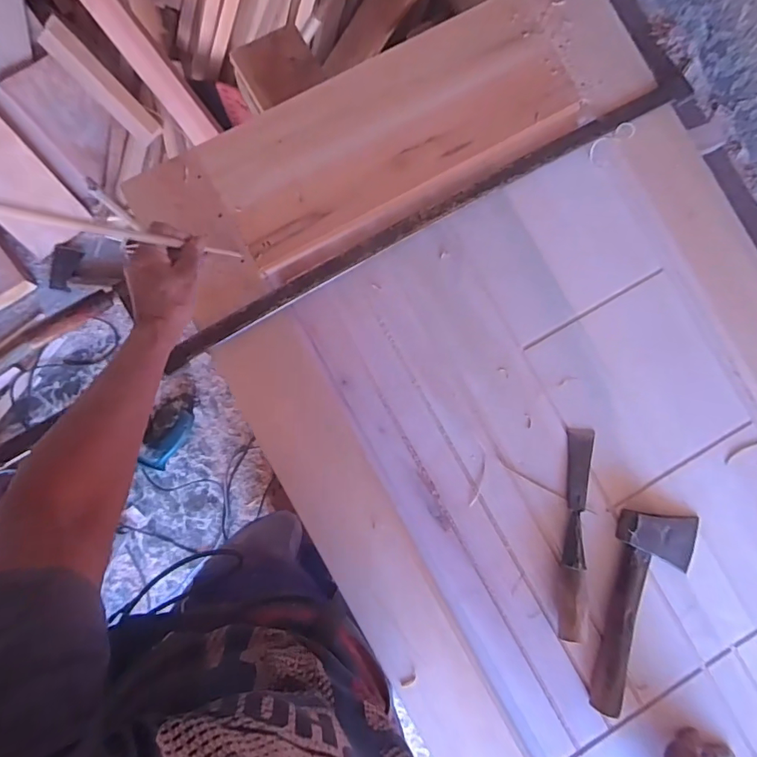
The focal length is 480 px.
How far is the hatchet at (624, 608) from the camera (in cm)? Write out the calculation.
Edge pixels: (652, 514), (616, 718)
True span ≈ 28.9 cm
Span in the image = √((652 - 616)² + (718 - 514)²) = 207 px
Depth = focal length · true span / span in the image = 480 · 28.9 / 207 = 67.0 cm
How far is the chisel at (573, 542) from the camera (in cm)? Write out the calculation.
Edge pixels: (577, 428), (569, 642)
True span ≈ 29.7 cm
Span in the image = √((577 - 569)² + (642 - 428)²) = 214 px
Depth = focal length · true span / span in the image = 480 · 29.7 / 214 = 66.6 cm
